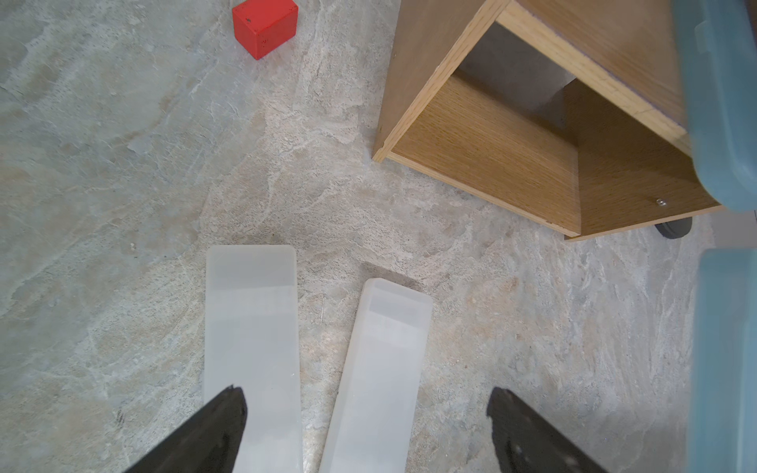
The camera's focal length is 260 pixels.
**Question:** In the eye-in-hand camera, how far vertically is the red block seen at 264,18 from the gripper's approach line?
**Answer:** 15.3 cm up.

**Question:** Still short of the red block seen at 264,18 after the jaws advance 42 cm straight ahead? Write 1 for yes and 0 for no.
**Answer:** 0

**Question:** Is the red block seen at 264,18 further left than the gripper is? Write 1 for yes and 0 for no.
**Answer:** 1

